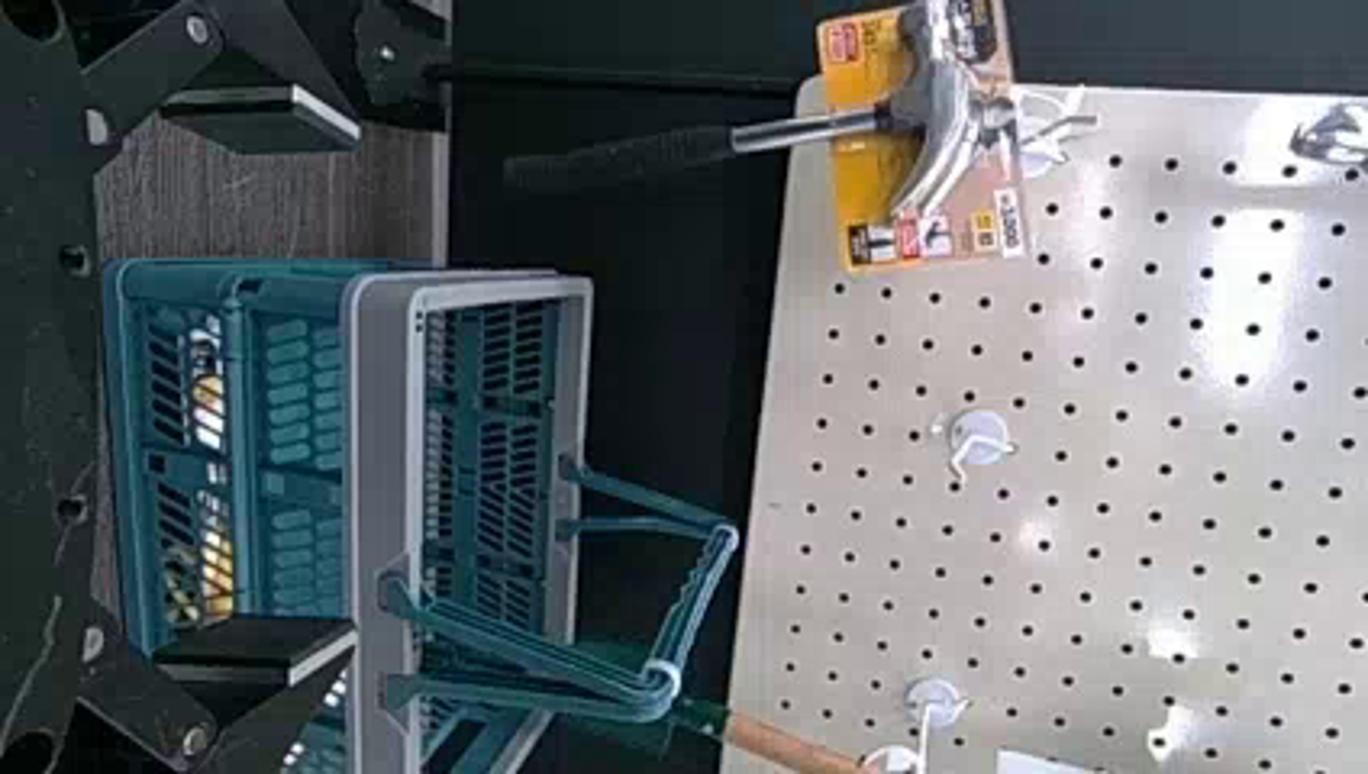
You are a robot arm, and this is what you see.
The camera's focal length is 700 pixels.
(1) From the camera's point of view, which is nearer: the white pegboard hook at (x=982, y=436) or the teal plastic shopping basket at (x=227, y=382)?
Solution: The teal plastic shopping basket
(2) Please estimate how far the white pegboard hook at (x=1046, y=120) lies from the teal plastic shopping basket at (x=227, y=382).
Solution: 42.2 cm
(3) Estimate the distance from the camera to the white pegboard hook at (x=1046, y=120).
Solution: 37.6 cm
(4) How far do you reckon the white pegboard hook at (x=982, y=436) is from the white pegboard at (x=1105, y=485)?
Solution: 7.9 cm
